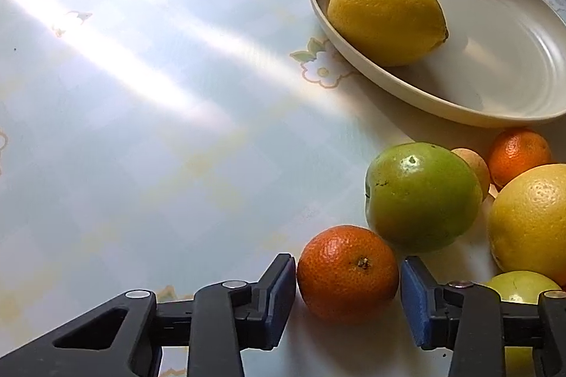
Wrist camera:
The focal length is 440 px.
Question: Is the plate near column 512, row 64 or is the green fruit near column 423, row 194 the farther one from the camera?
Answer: plate

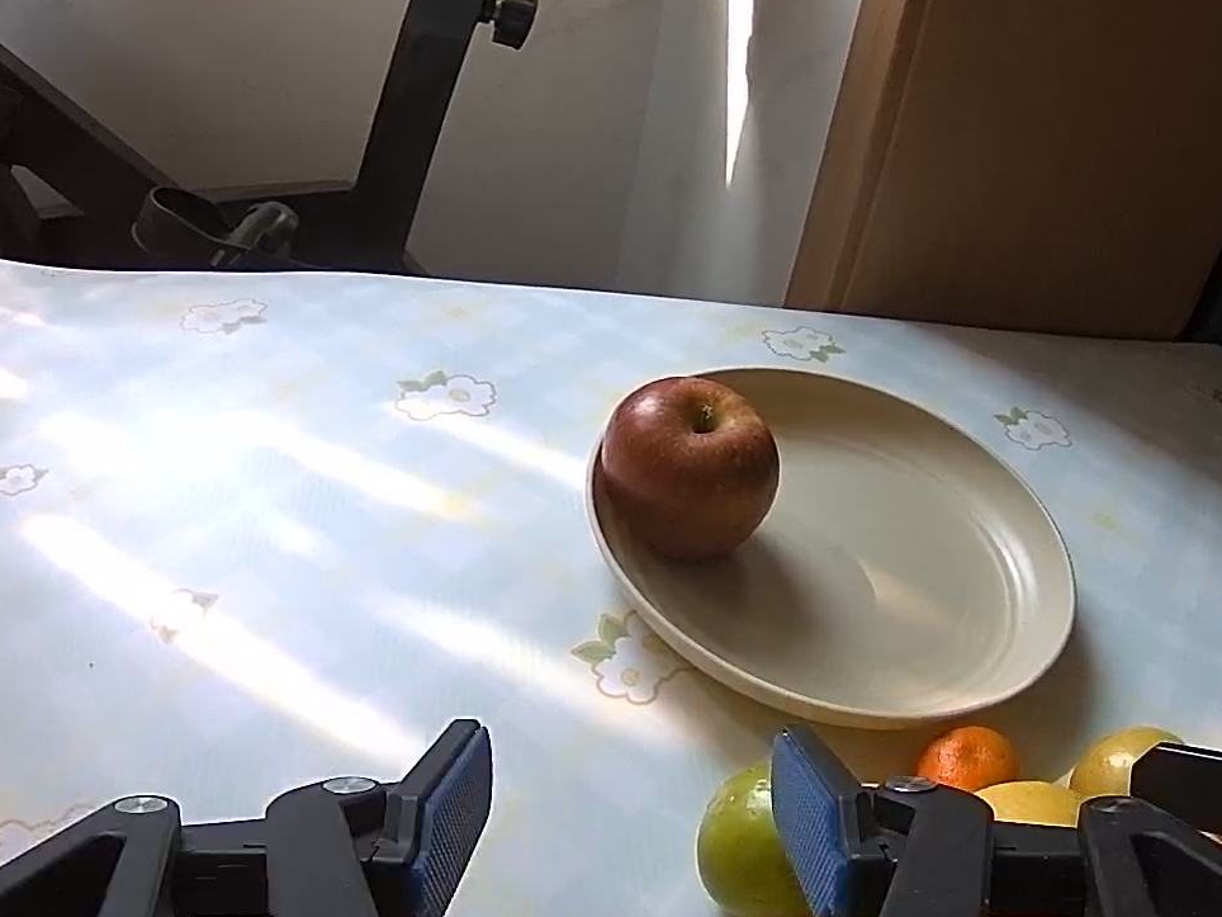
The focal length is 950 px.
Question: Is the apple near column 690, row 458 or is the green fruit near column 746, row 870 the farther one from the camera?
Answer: apple

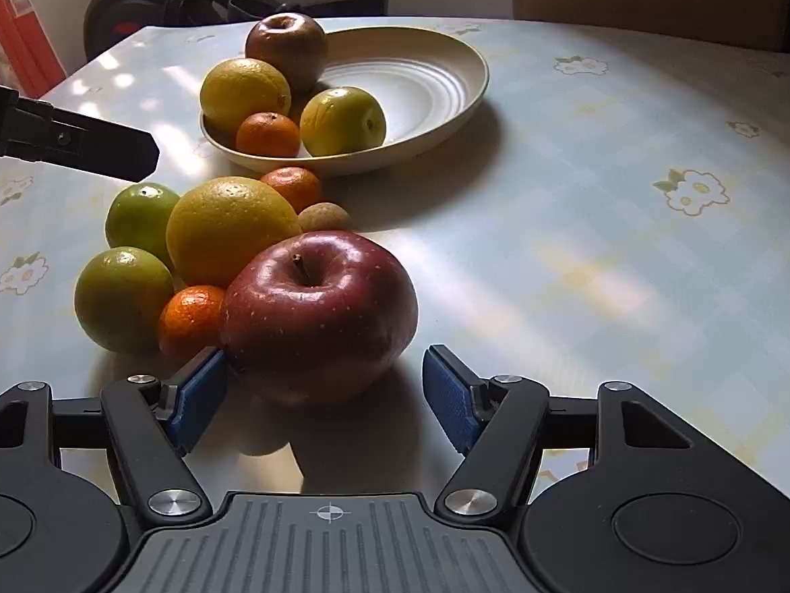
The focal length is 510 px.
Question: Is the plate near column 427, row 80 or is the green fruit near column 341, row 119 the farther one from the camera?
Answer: plate

